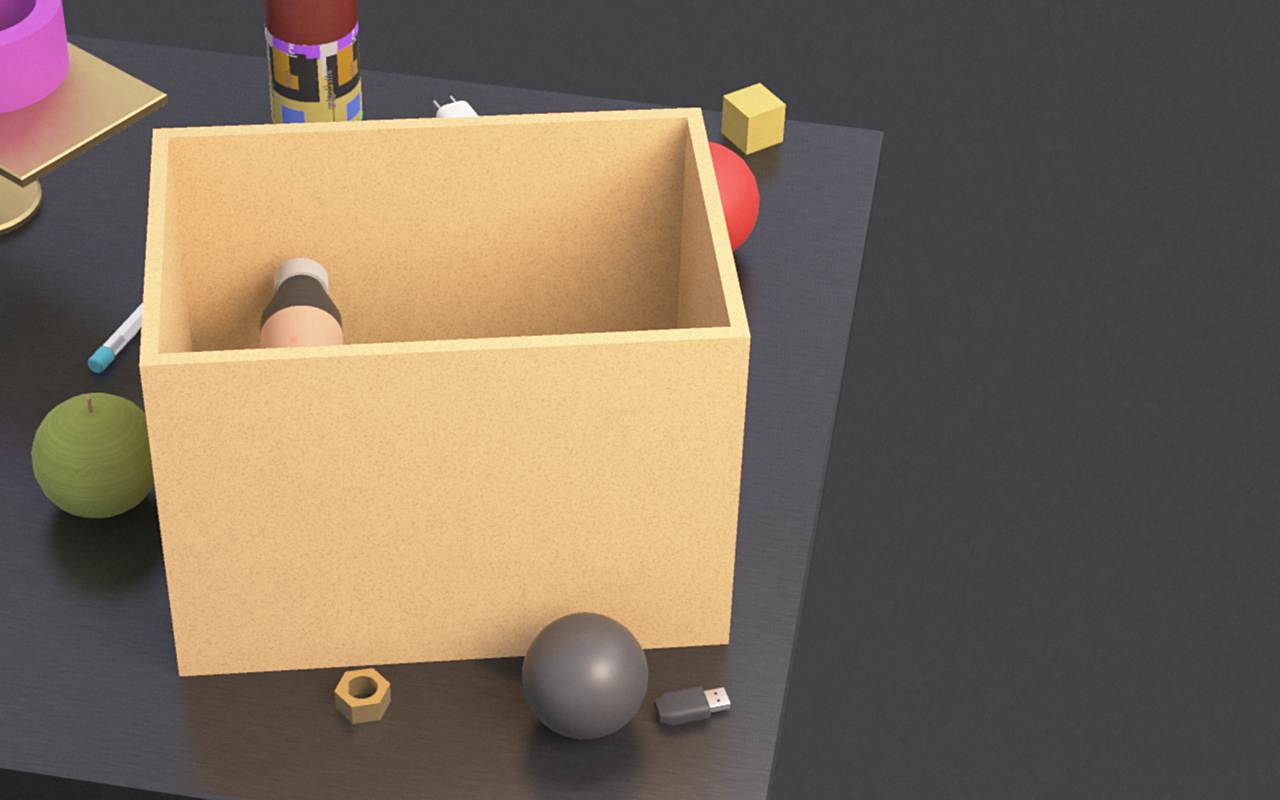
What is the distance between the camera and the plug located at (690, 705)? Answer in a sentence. Its depth is about 1.39 metres.
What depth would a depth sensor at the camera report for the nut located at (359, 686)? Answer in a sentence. It's about 1.40 metres away.
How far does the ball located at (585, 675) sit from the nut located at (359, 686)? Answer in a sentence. They're about 0.14 metres apart.
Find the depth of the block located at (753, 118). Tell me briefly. 1.78 metres, roughly.
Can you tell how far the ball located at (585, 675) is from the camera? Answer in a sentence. I'd say 1.34 metres.
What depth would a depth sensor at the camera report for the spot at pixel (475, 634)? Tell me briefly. 1.42 metres, roughly.
